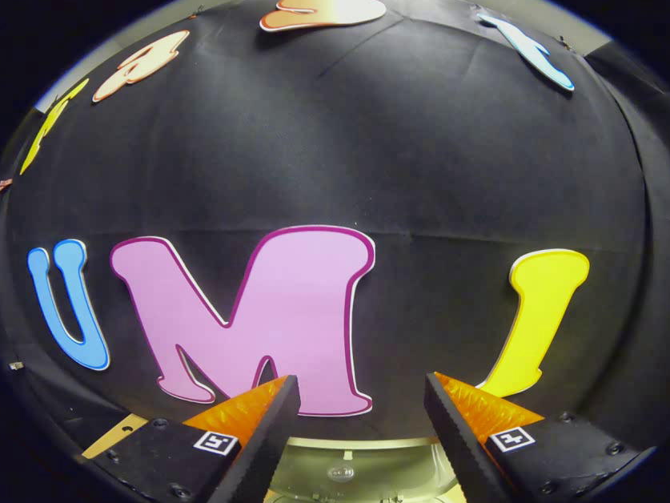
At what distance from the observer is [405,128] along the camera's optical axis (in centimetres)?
22.9

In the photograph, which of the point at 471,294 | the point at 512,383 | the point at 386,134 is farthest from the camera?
the point at 512,383

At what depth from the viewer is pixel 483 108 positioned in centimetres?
21.8

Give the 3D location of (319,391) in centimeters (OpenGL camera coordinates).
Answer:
(-2.3, -19.9, -28.2)

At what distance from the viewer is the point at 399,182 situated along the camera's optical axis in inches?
9.39

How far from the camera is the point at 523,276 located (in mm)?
244

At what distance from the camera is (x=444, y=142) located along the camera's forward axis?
229mm

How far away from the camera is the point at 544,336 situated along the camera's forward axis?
0.851 ft

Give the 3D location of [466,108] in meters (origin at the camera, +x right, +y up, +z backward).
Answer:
(0.140, 0.186, -0.220)

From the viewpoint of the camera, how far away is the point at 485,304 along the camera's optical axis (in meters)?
0.26

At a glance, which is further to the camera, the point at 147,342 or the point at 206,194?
the point at 147,342

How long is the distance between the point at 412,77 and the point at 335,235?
0.731 feet

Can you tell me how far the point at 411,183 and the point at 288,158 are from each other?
124 mm

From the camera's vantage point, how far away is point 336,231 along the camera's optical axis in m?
0.24

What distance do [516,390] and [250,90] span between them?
606mm

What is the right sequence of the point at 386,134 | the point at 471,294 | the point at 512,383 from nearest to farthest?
the point at 386,134
the point at 471,294
the point at 512,383

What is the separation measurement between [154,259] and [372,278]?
0.842 ft

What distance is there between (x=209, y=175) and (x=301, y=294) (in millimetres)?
175

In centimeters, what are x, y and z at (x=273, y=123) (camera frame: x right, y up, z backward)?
(-6.7, 15.1, -23.4)

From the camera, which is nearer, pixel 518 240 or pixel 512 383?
pixel 518 240

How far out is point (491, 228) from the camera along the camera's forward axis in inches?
9.46

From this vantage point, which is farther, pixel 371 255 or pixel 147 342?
pixel 147 342

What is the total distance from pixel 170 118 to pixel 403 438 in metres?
0.63
